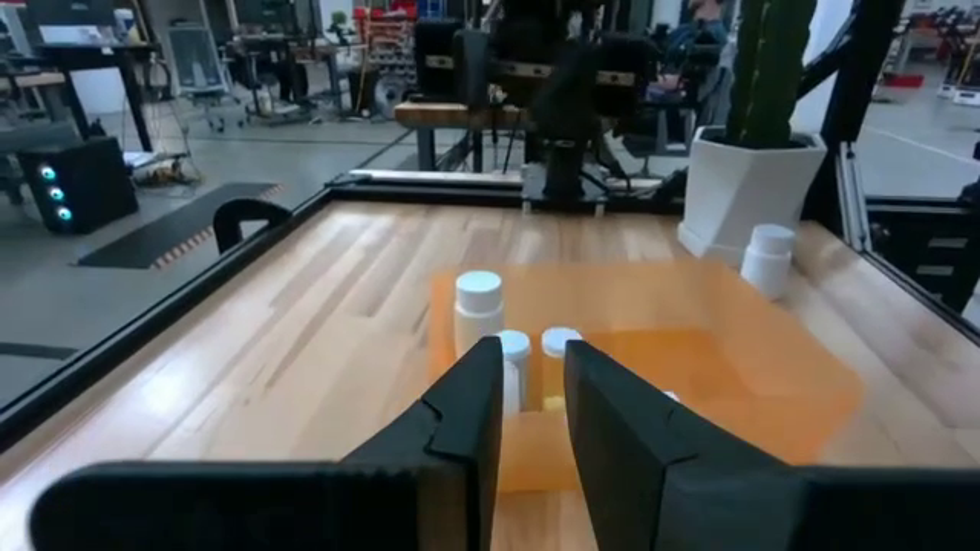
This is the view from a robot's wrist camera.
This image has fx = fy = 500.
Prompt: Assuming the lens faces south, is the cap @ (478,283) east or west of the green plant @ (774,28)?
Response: east

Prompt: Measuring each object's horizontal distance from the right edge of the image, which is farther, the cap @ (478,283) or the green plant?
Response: the cap

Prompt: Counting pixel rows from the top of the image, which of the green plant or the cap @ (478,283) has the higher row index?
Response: the cap

